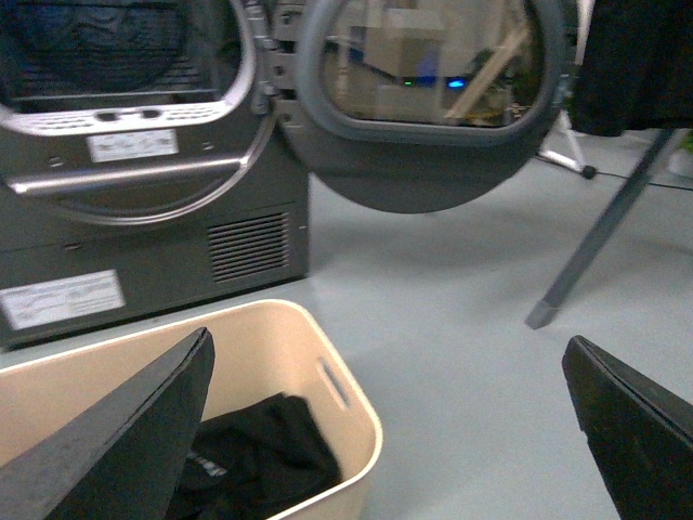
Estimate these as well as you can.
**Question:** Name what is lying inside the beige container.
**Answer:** A black piece of fabric.

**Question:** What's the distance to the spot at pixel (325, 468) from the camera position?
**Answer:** roughly 20.2in

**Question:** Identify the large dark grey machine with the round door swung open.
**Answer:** It is a front-loading washer or dryer.

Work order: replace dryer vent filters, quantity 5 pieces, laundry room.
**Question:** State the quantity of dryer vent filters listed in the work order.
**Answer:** The work order lists 5 pieces.

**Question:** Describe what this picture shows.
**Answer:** A grey front-loading laundry machine stands with its door open on a grey floor, with a beige basket holding dark cloth in front of it and two dark gripper fingers at the edges of the view.

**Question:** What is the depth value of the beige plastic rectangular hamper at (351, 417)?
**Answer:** roughly 18.4in

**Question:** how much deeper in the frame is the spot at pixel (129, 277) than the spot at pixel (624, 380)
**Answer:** roughly 29.6in

